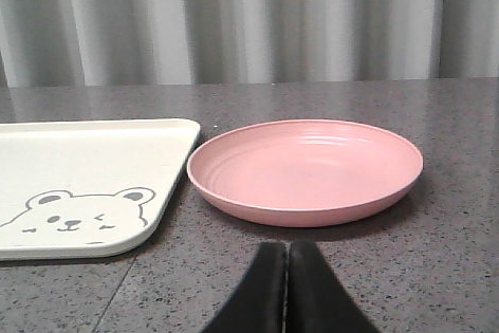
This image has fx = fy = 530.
distance from fingertips to the pink plate at (294,173):
34 centimeters
the tray at (42,189) distance (gripper tips):
39 centimeters
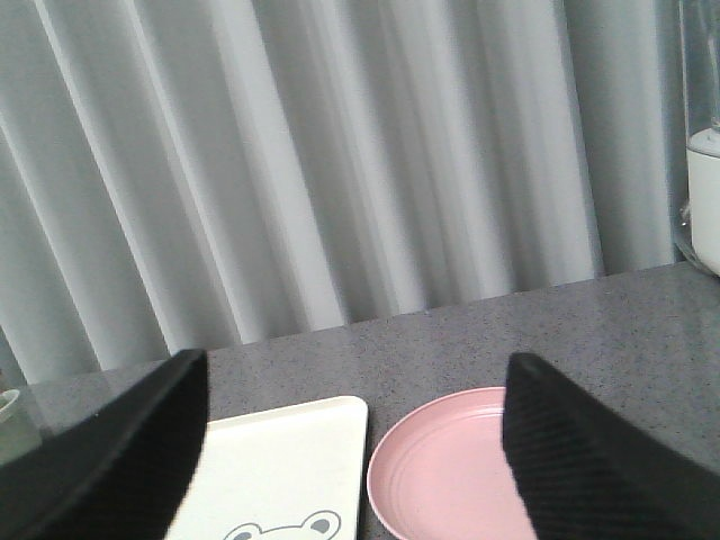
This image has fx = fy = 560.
distance from fingertips to the pink plate at (441,484):
38 centimeters
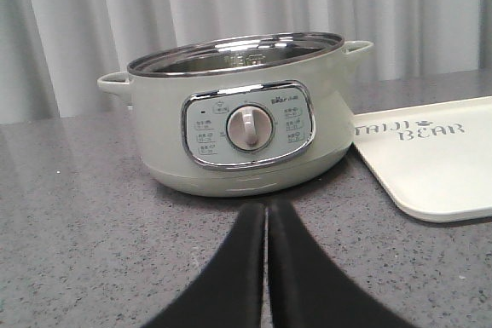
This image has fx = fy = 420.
distance from fingertips to the tray at (457,160):
36 centimeters
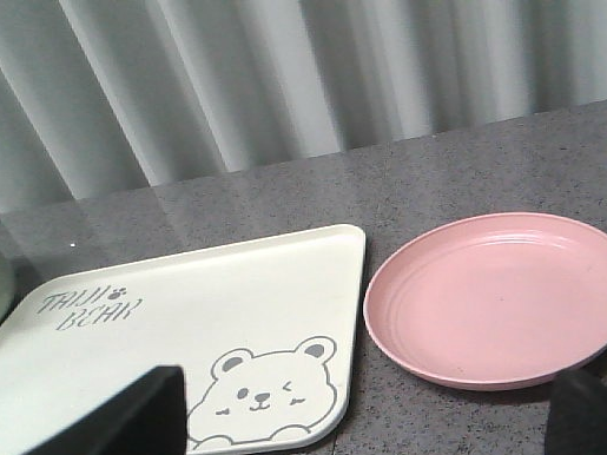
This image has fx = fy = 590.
distance from fingertips to the pink plate at (494,301):
34 centimeters
